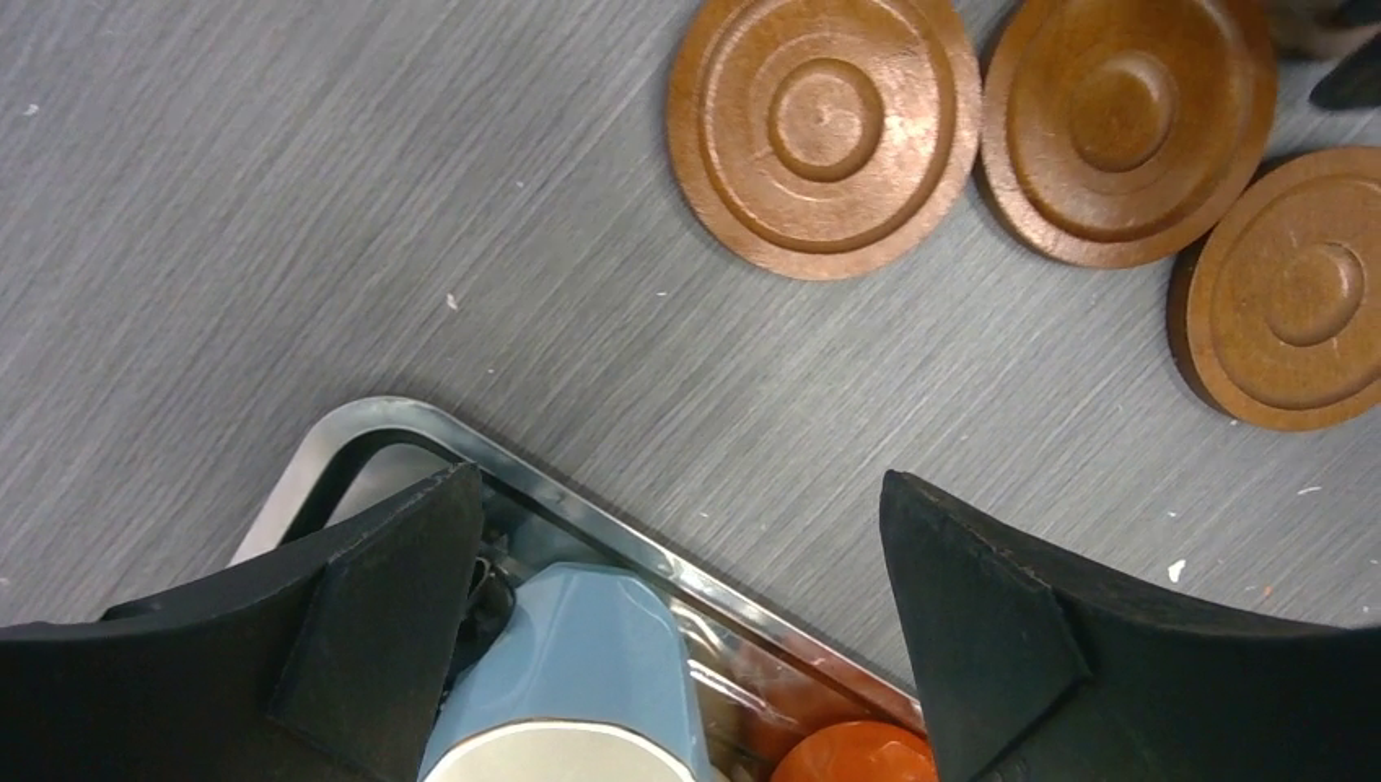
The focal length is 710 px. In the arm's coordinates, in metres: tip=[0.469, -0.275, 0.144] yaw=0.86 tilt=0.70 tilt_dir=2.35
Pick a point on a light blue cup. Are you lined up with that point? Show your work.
Light blue cup: at (572, 707)
Going straight down, the gripper lands at: (661, 387)
Offset right in the picture ≈ -0.025 m
Offset up in the picture ≈ -0.063 m
Picture right, in the arm's axes = (cos(yaw), sin(yaw)) = (cos(0.86), sin(0.86)) = (0.652, 0.758)
Picture up, in the arm's axes = (-sin(yaw), cos(yaw)) = (-0.758, 0.652)
Move = offset right × picture right + offset up × picture up = -0.025 × (0.652, 0.758) + (-0.063) × (-0.758, 0.652) = (0.031, -0.060) m
Goal = tip + move = (0.469, -0.275) + (0.031, -0.060) = (0.500, -0.335) m
Length of the move = √(0.031² + (-0.060)²) = 0.068 m
Lined up (within 0.02 m)? 0.068 ≥ 0.02, so no
